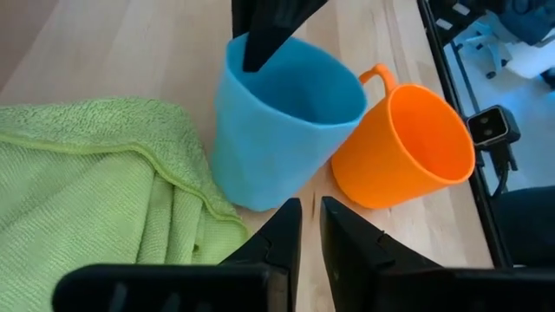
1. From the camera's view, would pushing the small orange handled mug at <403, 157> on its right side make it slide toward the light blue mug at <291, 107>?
yes
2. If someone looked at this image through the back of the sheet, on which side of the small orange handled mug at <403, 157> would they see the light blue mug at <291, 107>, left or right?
right
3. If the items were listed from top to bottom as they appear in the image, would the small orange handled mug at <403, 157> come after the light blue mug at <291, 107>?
yes
